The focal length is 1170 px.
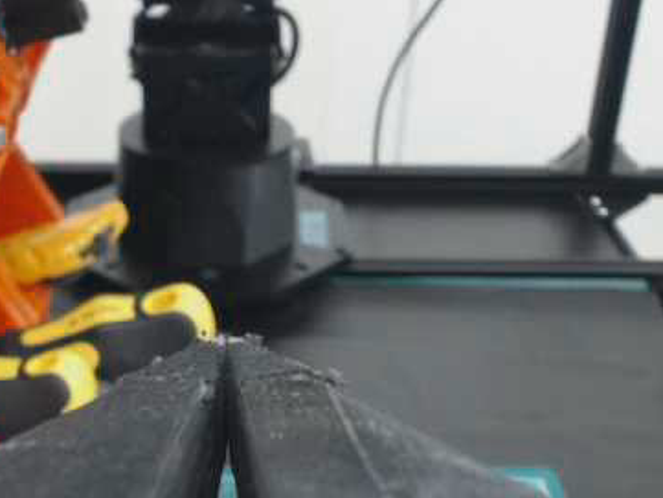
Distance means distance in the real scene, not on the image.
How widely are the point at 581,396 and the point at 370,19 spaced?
1389mm

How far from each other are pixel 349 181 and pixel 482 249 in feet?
0.470

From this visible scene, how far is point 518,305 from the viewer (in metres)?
0.812

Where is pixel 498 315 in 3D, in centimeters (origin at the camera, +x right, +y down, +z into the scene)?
(11.3, 4.5, 79.9)

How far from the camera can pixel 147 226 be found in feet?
2.642

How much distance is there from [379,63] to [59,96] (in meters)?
0.551

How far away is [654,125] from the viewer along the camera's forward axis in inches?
86.05

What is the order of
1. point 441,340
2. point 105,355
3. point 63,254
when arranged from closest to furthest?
point 105,355, point 63,254, point 441,340

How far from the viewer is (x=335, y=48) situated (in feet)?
6.639

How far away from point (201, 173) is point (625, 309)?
30.6 cm

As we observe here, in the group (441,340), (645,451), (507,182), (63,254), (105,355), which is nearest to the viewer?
(105,355)

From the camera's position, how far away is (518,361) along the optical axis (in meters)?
0.746

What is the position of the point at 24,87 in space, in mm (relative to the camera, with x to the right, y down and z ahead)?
(-121, -64, 457)

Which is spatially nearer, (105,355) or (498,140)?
(105,355)

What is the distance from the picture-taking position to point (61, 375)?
37.7 cm

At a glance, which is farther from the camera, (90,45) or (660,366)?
(90,45)

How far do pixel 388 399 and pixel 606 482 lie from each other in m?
0.134

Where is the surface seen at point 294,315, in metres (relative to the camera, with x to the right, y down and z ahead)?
(-0.024, 0.044, 0.782)

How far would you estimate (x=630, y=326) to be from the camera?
797 mm

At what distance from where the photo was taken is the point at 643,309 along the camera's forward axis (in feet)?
2.692

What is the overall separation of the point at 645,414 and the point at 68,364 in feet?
1.394

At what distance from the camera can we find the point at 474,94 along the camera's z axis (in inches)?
82.81

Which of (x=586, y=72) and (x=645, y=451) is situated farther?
(x=586, y=72)
